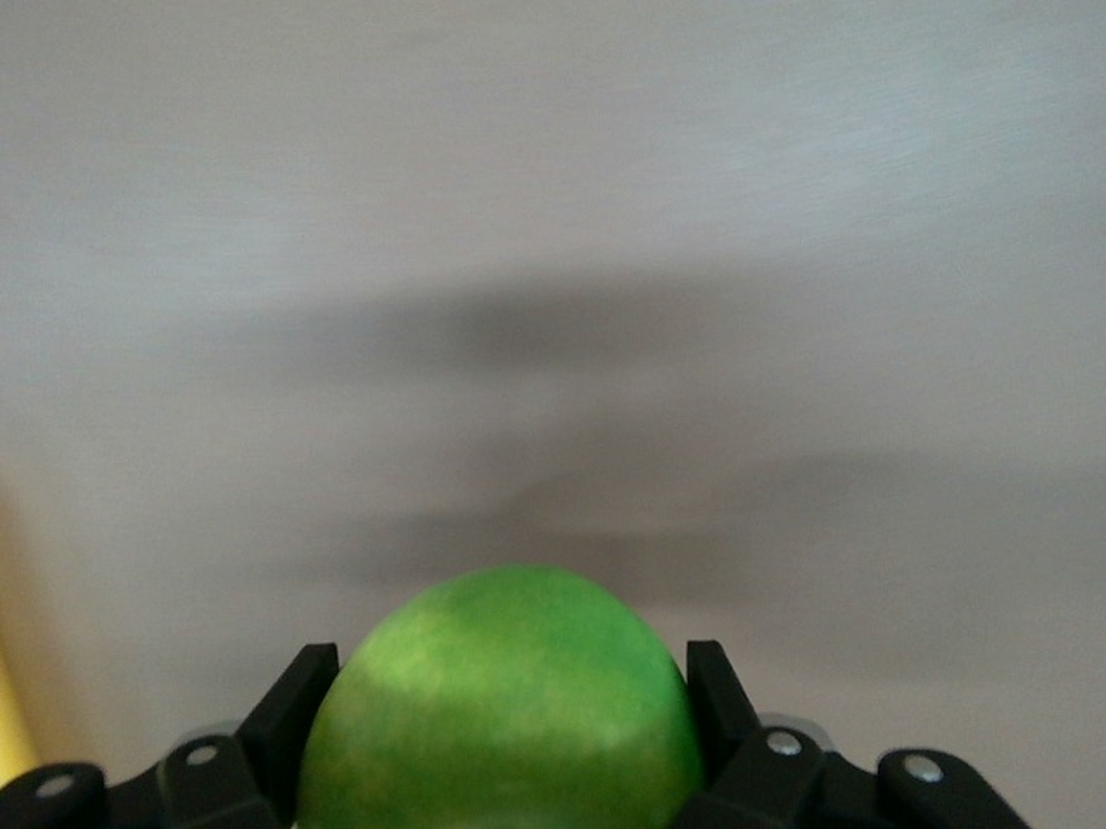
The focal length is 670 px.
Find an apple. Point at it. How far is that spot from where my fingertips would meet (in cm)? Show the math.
Where the fingertips would meet: pixel (513, 660), depth ≈ 16.4 cm
Apple: pixel (512, 700), depth ≈ 11.2 cm
Forward = object depth - fingertip depth = 11.2 - 16.4 = -5.2 cm
Right of the fingertips ≈ 0.3 cm
Down from the fingertips ≈ -1.2 cm
Straight-line distance = sqrt(forward^2 + right^2 + down^2) = sqrt((-5.2)^2 + 0.3^2 + (-1.2)^2) = 5.3 cm
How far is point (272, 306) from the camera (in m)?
0.243
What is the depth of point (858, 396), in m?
0.206
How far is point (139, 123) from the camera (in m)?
0.236
